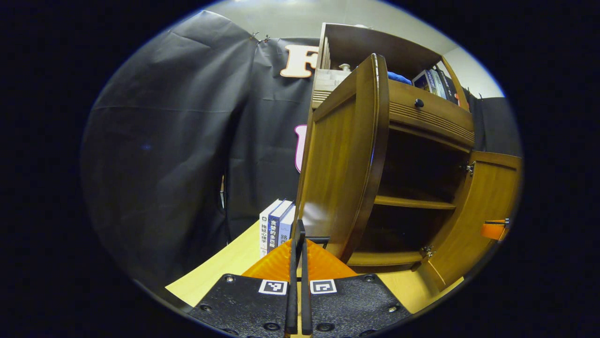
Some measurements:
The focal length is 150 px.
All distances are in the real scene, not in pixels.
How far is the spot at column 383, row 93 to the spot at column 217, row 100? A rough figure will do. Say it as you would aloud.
Fifty-eight centimetres.

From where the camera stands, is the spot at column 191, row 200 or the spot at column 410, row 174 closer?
The spot at column 191, row 200.

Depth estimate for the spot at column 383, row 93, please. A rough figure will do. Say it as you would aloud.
Nine centimetres.

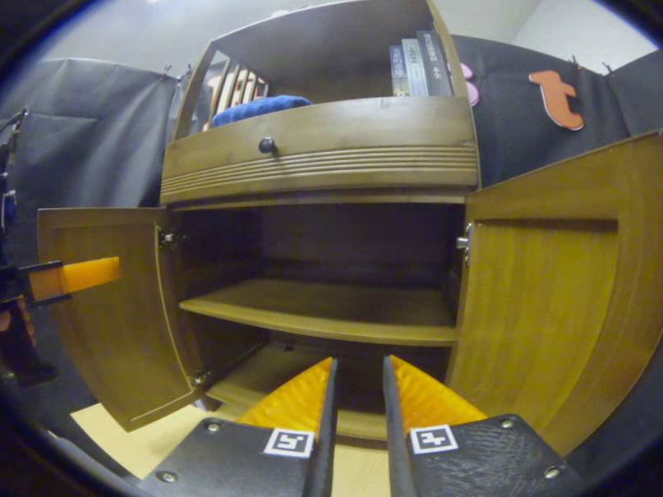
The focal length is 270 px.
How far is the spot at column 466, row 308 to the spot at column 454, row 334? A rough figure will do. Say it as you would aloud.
Nine centimetres.

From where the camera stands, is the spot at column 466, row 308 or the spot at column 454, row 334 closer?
The spot at column 466, row 308.

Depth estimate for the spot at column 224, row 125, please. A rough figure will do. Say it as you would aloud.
Thirty-five centimetres.

